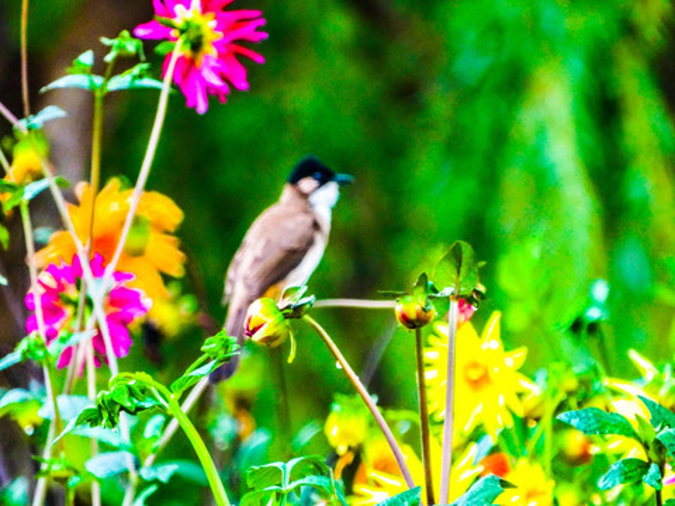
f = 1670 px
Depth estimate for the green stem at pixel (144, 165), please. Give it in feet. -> 3.7 ft
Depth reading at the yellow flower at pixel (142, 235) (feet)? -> 4.2 ft
